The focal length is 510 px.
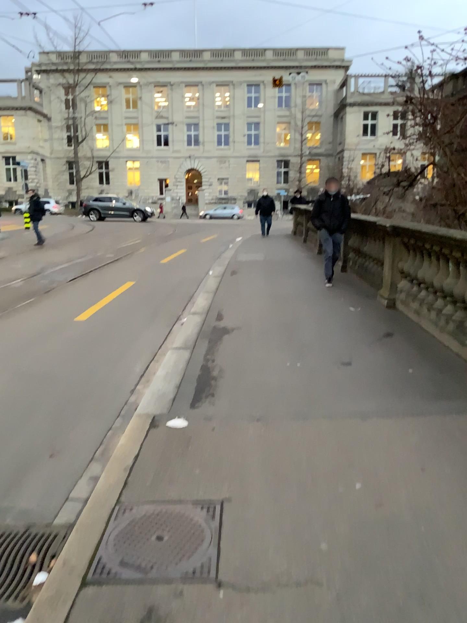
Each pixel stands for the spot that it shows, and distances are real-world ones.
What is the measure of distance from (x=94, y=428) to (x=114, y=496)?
1.08 meters

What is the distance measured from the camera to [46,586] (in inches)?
81.7

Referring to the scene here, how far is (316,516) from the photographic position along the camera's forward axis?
2.40 metres

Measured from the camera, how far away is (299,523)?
7.72 ft

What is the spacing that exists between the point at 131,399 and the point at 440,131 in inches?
133

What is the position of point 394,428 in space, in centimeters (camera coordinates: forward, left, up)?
(329, -103, -79)

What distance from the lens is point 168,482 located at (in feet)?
8.91

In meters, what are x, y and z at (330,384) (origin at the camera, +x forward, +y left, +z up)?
(4.05, -0.77, -0.63)

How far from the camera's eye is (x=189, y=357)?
4766 millimetres

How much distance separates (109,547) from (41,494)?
2.59ft

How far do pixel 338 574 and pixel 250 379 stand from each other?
2240mm

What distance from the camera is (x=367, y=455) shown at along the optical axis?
2.96 meters

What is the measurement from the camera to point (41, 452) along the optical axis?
10.7ft

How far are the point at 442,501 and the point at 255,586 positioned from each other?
3.53 feet

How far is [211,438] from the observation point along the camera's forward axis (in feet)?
10.6

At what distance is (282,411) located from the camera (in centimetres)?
361

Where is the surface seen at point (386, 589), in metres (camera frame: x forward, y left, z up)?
(1.95, -0.59, -1.08)
